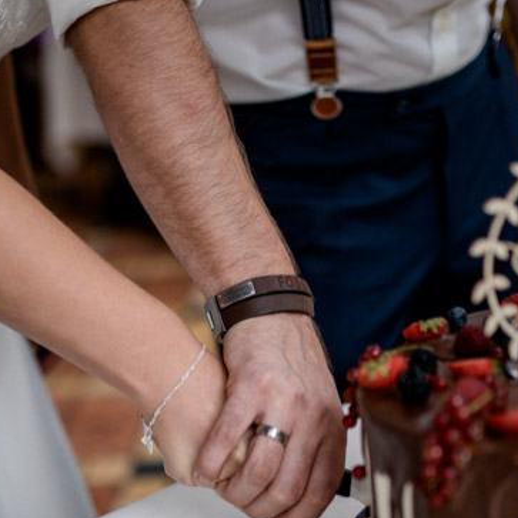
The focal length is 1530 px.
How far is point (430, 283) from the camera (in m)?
1.383
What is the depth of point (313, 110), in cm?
125.1
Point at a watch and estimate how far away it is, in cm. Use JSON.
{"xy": [257, 301], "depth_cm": 95.0}
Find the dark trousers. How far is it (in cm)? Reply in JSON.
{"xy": [387, 196], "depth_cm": 130.3}
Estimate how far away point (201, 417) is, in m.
0.905
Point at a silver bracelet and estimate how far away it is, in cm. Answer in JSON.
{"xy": [160, 407], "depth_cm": 90.5}
